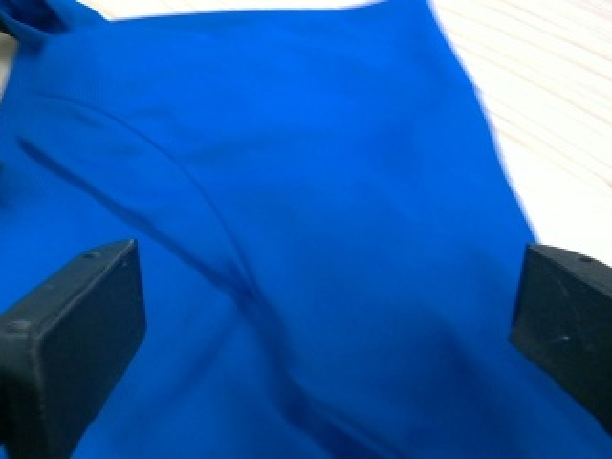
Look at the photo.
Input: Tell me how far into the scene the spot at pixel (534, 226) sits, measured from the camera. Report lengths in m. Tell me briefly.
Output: About 0.155 m from the camera.
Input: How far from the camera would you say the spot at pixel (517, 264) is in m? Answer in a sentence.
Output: The camera is 0.148 m from the spot at pixel (517, 264).
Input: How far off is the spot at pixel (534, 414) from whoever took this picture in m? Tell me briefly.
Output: 0.126 m.
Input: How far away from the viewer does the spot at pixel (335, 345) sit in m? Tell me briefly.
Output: About 0.133 m from the camera.
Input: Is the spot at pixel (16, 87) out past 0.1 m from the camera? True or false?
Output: True
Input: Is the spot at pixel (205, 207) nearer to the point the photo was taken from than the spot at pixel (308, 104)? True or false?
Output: True
